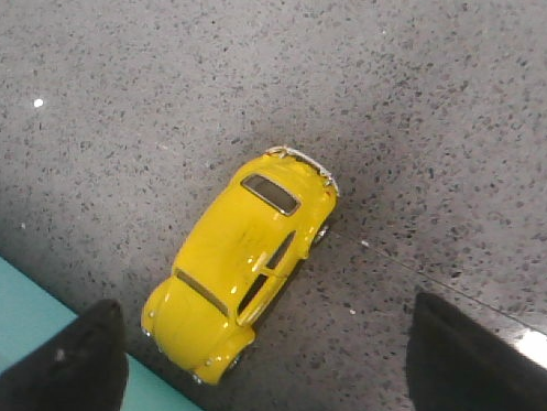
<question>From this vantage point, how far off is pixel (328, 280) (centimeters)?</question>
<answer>The depth is 24.0 centimeters.</answer>
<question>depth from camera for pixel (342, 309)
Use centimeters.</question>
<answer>23.6 centimeters, roughly.</answer>
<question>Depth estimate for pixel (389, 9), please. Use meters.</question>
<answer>Its depth is about 0.255 meters.</answer>
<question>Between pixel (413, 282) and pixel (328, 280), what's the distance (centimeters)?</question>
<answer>My estimate is 3.6 centimeters.</answer>
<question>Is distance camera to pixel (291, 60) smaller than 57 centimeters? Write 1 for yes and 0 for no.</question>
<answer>1</answer>
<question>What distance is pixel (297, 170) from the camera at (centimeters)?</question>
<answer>It's about 22.7 centimeters away.</answer>
